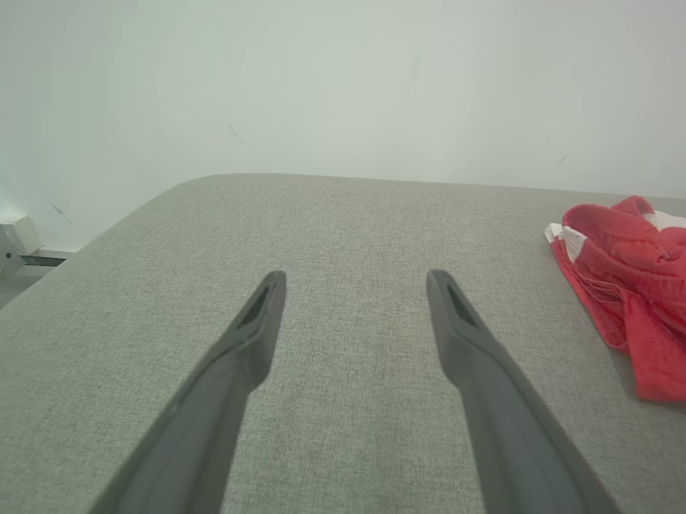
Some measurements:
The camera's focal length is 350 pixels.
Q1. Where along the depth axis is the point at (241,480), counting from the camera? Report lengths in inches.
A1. ~6.7 inches

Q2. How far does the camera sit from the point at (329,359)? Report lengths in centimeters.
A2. ~22.3 centimeters

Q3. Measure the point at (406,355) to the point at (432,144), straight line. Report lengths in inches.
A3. ~20.0 inches

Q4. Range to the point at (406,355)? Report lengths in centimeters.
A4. ~22.3 centimeters

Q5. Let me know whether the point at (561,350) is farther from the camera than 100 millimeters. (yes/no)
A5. yes

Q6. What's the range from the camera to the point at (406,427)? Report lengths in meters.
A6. ~0.188 meters

